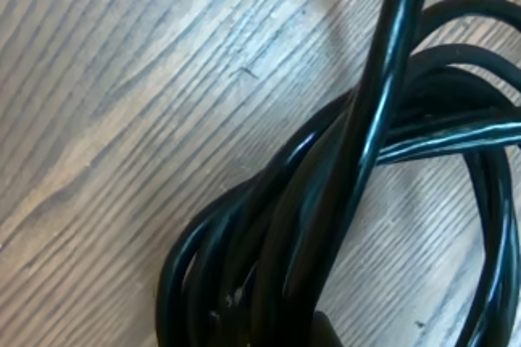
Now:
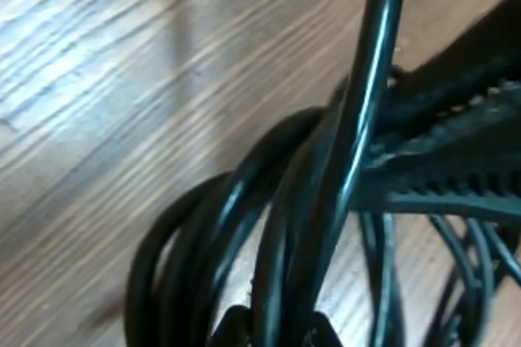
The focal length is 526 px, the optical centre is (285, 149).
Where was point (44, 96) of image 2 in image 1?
[276, 39]
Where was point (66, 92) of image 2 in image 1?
[297, 33]
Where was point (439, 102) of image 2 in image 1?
moved
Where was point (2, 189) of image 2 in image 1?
[253, 134]
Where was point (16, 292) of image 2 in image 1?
hidden
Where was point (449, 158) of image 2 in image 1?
moved
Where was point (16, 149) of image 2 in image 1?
[260, 94]
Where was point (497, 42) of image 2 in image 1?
moved
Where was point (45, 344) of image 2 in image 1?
hidden
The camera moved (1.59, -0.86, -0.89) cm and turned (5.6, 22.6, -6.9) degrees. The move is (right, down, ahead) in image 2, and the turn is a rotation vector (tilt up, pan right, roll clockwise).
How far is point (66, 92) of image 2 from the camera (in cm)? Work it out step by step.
Same point in image 1: (297, 33)
Lens distortion: small
Corrected for the turn = (297, 33) rotated by (-5.6, -22.6, 6.9) degrees = (94, 70)
Disparity in x = 94 - 66 = 28 px
Pixels from centre = 94 - 285 = -191 px
Depth = (focal length × move right - pixels from centre × move ahead) / disparity = (526 × 1.59 - (-191) × (-0.89)) / 28 = (836.34 - 169.99) / 28 = 666.35 / 28 = 23.8 cm
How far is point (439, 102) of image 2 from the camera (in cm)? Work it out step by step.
Same point in image 1: it moved, so can't triangulate
Depth by eye ≈ 12.3 cm
